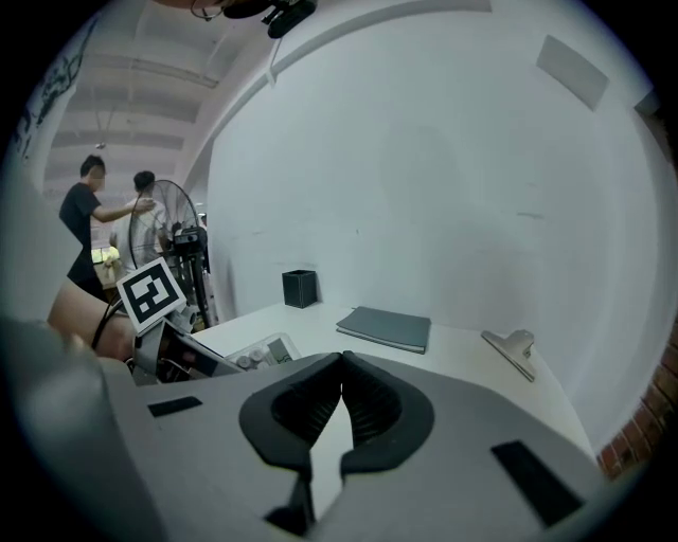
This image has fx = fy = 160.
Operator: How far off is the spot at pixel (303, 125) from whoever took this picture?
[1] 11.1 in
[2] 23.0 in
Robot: [2] 23.0 in
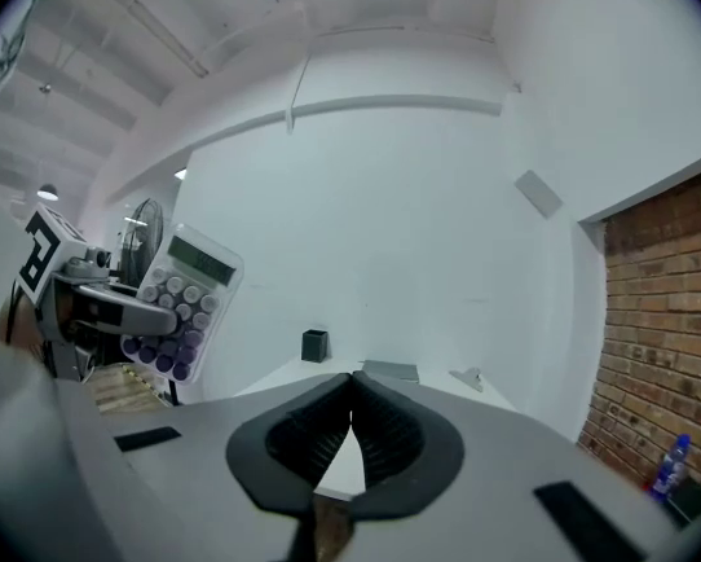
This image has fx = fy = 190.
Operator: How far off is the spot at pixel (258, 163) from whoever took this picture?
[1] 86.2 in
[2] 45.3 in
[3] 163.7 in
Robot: [2] 45.3 in
